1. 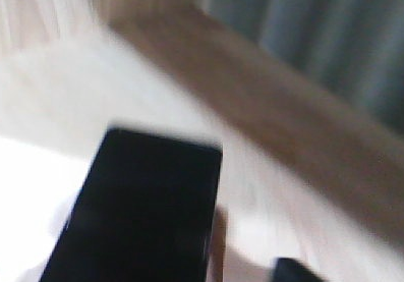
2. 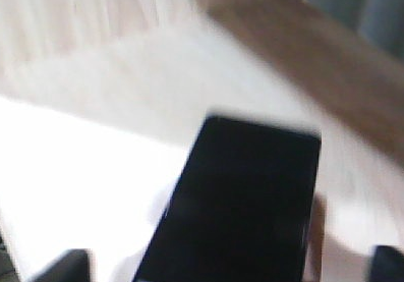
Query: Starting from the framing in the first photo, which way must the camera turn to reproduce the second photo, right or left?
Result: left
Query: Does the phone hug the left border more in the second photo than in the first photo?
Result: no
